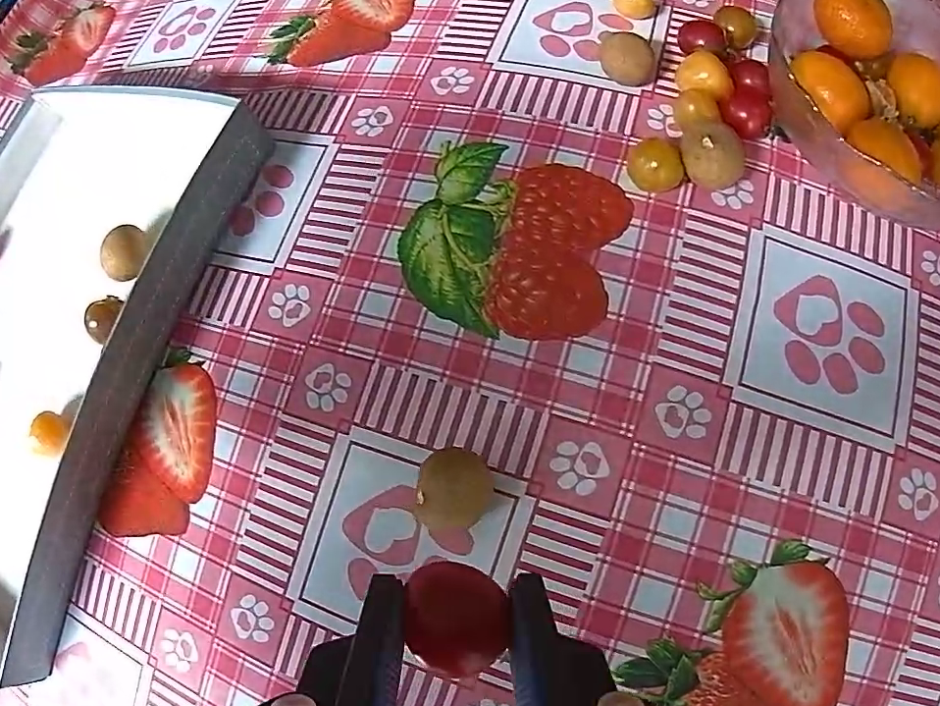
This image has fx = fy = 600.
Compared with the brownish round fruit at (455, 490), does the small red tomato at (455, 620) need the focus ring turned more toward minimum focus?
yes
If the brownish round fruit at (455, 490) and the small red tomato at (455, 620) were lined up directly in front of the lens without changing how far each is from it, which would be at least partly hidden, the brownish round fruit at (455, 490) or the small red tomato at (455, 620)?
the brownish round fruit
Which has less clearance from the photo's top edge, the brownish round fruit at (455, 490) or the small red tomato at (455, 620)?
the brownish round fruit
